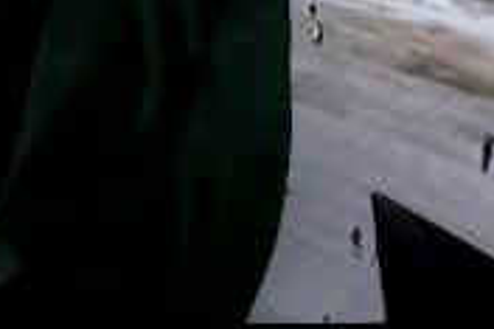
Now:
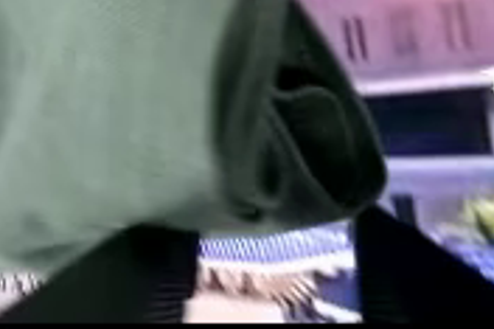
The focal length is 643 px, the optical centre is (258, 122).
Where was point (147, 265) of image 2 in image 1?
on the gripper
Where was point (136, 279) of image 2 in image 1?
on the gripper
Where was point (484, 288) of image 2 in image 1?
on the gripper
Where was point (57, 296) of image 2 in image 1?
on the gripper
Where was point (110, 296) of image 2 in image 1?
on the gripper
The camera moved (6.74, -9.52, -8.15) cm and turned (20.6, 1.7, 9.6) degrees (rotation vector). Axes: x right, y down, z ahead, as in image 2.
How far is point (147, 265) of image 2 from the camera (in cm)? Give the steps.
Match in image 1: it moves with the camera, so can't triangulate
Estimated depth ≈ 11.9 cm
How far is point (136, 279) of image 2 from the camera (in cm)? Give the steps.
Match in image 1: it moves with the camera, so can't triangulate
Estimated depth ≈ 11.3 cm
